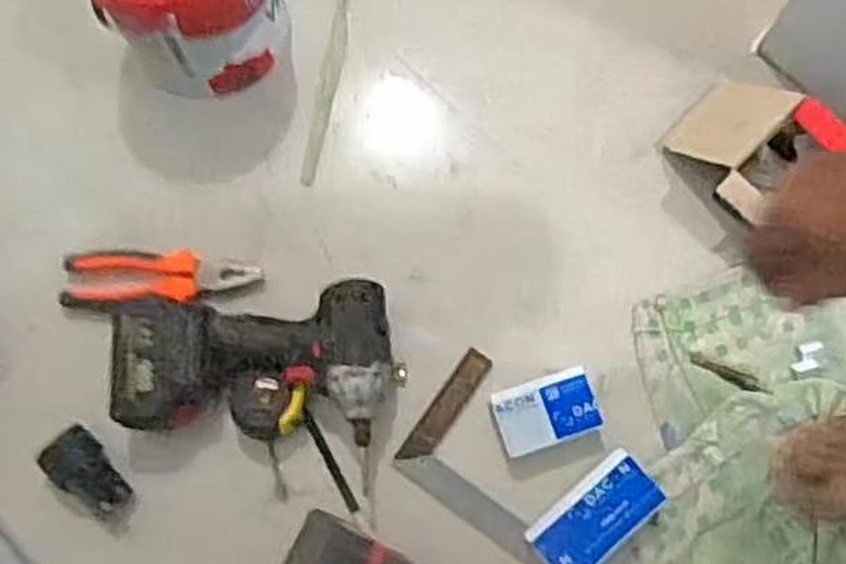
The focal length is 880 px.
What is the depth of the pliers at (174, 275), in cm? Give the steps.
Edges: (67, 277), (265, 277)
Actual size across the view ≈ 19.5 cm
Apparent size = 265 - 67 = 198 px
Depth = focal length · actual size / apparent size = 880 · 19.5 / 198 = 86.7 cm
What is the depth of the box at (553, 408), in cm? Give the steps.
Edges: (495, 429), (595, 395)
Actual size across the view ≈ 10.0 cm
Apparent size = √((595 - 495)² + (429 - 395)²) = 106 px
Depth = focal length · actual size / apparent size = 880 · 10.0 / 106 = 83.0 cm
